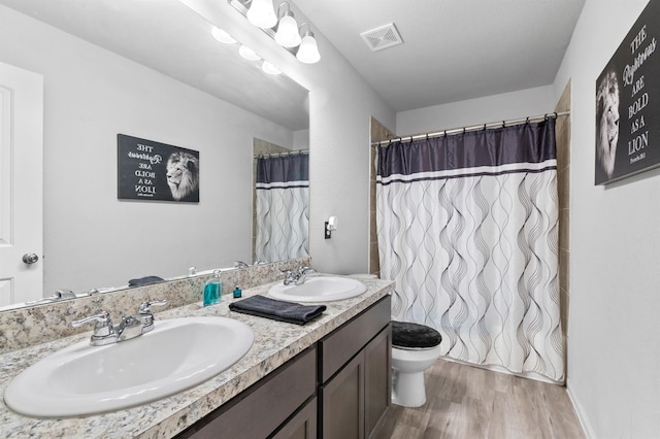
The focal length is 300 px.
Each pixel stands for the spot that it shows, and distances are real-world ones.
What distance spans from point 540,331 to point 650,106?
1740 mm

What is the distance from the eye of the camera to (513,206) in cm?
221

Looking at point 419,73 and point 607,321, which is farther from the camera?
point 419,73

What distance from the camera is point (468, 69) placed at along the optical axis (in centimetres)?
245

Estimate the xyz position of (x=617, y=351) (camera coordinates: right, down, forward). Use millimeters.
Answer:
(1144, 528, 1191)

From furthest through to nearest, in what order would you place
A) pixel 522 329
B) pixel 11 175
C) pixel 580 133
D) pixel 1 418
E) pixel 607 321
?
pixel 522 329
pixel 580 133
pixel 607 321
pixel 11 175
pixel 1 418

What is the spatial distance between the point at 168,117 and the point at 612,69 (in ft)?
5.83

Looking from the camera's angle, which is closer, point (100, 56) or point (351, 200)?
point (100, 56)

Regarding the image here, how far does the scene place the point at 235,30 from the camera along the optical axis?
1.41 m

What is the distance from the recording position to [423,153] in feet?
8.32

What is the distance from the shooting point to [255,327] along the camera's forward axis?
0.95 m

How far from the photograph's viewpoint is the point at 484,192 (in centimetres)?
232

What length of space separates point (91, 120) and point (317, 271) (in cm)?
142

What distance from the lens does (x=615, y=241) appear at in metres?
1.24

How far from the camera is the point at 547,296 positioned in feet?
6.89

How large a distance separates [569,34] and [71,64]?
2693mm

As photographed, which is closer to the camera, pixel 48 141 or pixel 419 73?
pixel 48 141

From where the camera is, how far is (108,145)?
0.94 metres

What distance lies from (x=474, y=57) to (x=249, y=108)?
182cm

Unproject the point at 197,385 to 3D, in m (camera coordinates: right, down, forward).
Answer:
(-0.27, 0.34, 0.61)

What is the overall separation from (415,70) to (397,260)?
1597mm

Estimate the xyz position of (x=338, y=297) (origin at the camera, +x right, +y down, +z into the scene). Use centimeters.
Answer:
(4, 34, 130)

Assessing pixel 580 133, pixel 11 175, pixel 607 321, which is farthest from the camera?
pixel 580 133
